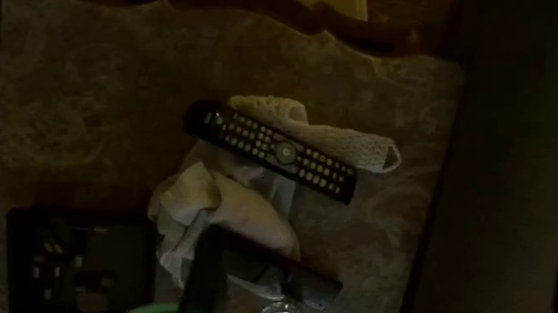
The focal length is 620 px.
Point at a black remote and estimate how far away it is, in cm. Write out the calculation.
Pixel: (218, 123)
Edges: (188, 110), (354, 185)
Span in pixels = √((354 − 188)² + (185 − 110)²) = 182 px
Physical span ≈ 21.6 cm
Distance from the camera = focal length × physical span / span in pixels = 620 × 21.6 / 182 = 73.6 cm
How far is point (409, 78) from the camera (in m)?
0.715
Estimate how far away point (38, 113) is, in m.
0.722
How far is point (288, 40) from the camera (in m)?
0.699
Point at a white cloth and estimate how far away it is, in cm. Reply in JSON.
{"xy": [225, 192], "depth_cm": 68.0}
